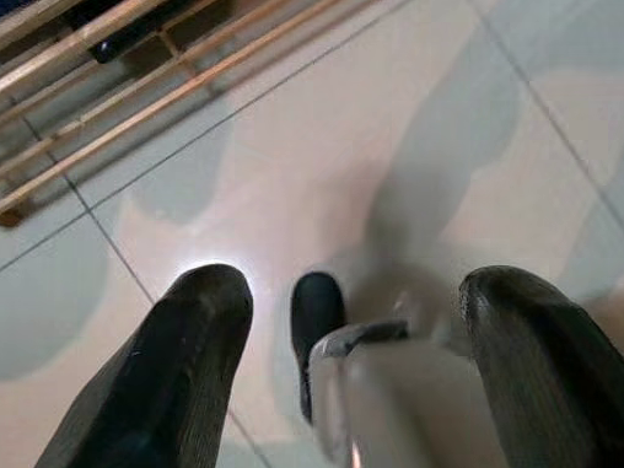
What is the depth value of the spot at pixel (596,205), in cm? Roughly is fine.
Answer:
69
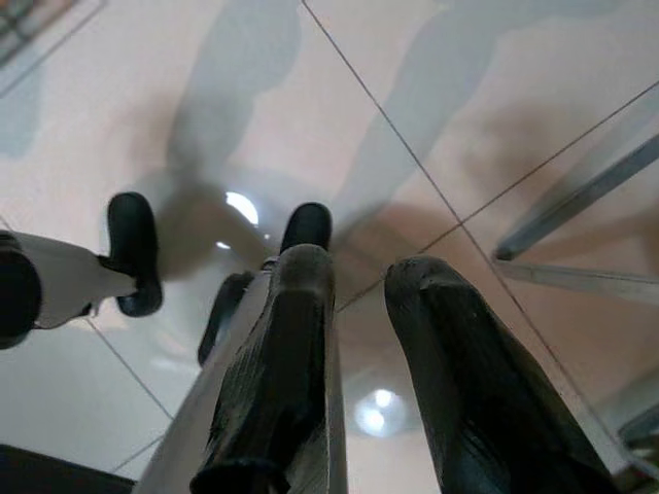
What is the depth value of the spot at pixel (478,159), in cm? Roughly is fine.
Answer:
60
